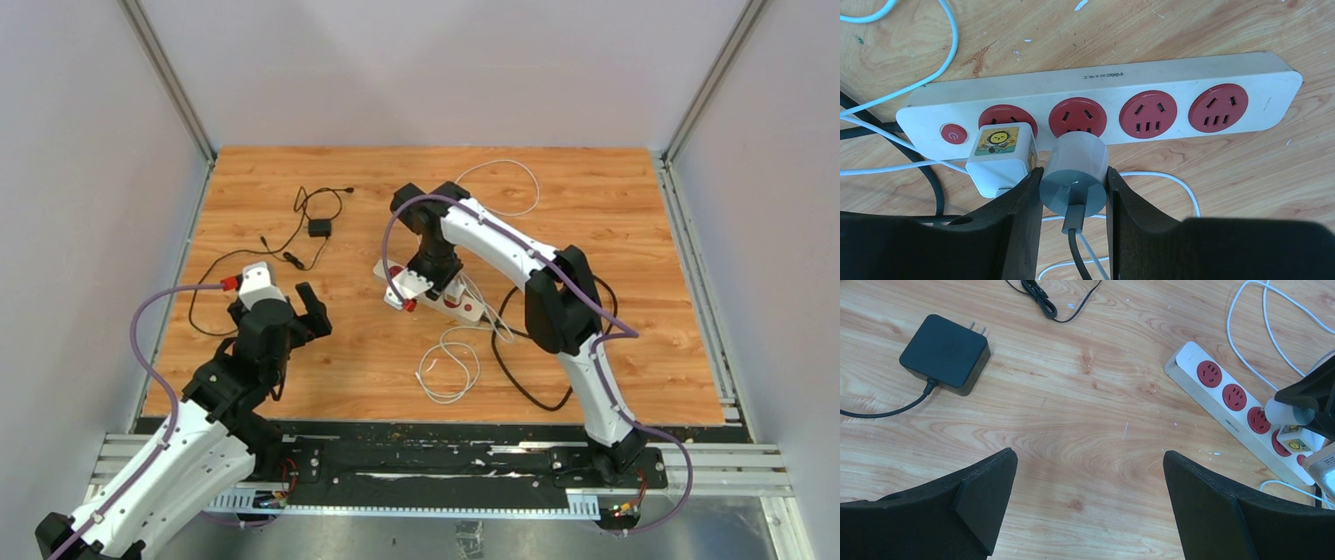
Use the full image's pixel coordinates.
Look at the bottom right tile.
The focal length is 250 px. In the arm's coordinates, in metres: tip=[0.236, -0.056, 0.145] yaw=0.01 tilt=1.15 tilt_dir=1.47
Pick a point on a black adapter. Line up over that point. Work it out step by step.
Black adapter: at (945, 350)
Spot straight below the gripper: (1061, 470)
Gap right in the picture ≈ -0.124 m
Gap up in the picture ≈ 0.107 m
Picture right, in the arm's axes = (cos(yaw), sin(yaw)) = (cos(0.01), sin(0.01)) = (1.000, 0.010)
Picture up, in the arm's axes = (-sin(yaw), cos(yaw)) = (-0.010, 1.000)
Move = gap right * picture right + gap up * picture up = -0.124 * (1.000, 0.010) + 0.107 * (-0.010, 1.000) = (-0.125, 0.106) m
New position = tip + move = (0.236, -0.056) + (-0.125, 0.106) = (0.111, 0.050) m
Distance to move = sqrt((-0.125)^2 + 0.106^2) = 0.164 m
Lined up already (within 0.02 m)? 0.164 >= 0.02, so no
